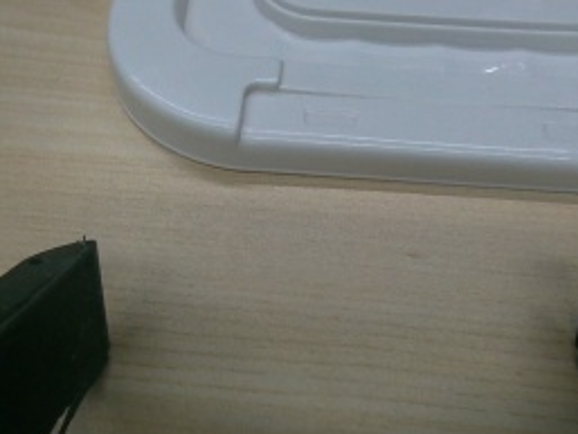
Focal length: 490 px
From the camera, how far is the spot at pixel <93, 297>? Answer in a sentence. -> From the viewpoint of this photo, the spot at pixel <93, 297> is 7.6 centimeters away.
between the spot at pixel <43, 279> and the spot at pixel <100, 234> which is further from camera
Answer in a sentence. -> In this photo, of the spot at pixel <43, 279> and the spot at pixel <100, 234>, the more distant one is the spot at pixel <100, 234>.
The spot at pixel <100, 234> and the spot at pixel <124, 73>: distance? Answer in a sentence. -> The 3D distance between the spot at pixel <100, 234> and the spot at pixel <124, 73> comes to 3.8 centimeters.
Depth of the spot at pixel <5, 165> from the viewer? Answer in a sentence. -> The camera depth at the spot at pixel <5, 165> is 11.6 centimeters.
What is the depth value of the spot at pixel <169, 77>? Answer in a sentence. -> Looking through the camera, the spot at pixel <169, 77> is about 11.1 centimeters away.
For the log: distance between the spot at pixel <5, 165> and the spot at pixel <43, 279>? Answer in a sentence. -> The spot at pixel <43, 279> lies at a distance from the spot at pixel <5, 165> of about 6.4 centimeters.
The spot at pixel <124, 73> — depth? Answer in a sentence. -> In camera coordinates, the spot at pixel <124, 73> has a depth of 11.3 centimeters.
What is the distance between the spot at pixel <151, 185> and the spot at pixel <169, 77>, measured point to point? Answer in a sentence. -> Between the spot at pixel <151, 185> and the spot at pixel <169, 77>, the distance is 2.5 centimeters.
